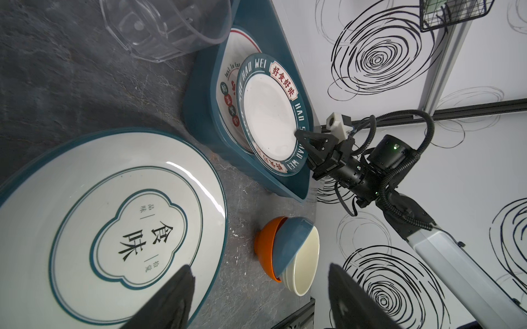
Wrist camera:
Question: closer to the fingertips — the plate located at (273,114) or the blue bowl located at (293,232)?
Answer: The blue bowl.

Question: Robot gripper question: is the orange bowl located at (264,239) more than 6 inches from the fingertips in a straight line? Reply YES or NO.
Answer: YES.

